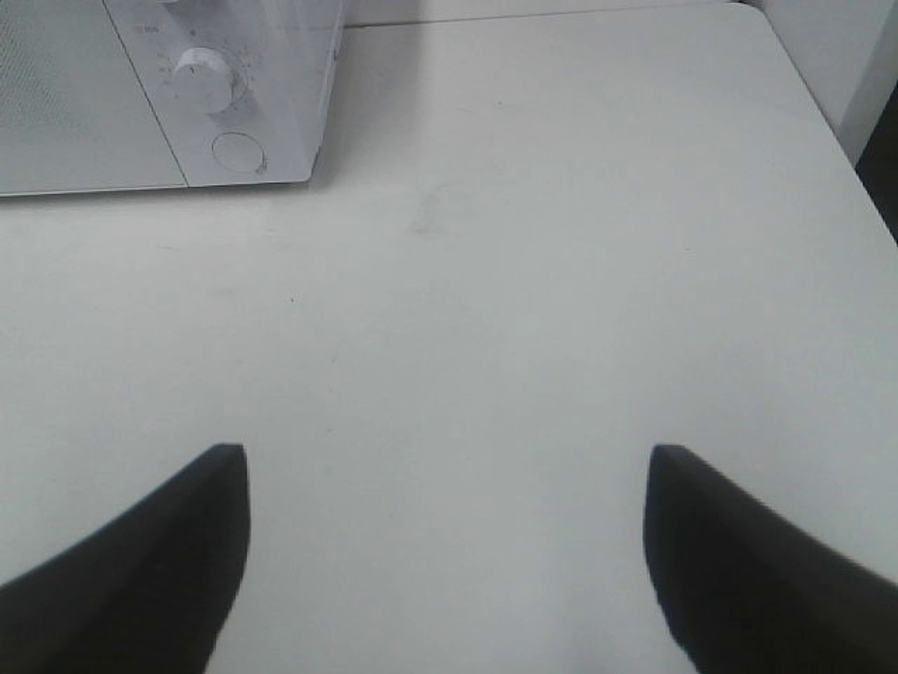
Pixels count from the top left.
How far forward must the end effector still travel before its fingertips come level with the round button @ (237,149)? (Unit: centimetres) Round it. 41 centimetres
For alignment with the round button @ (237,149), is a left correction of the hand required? yes
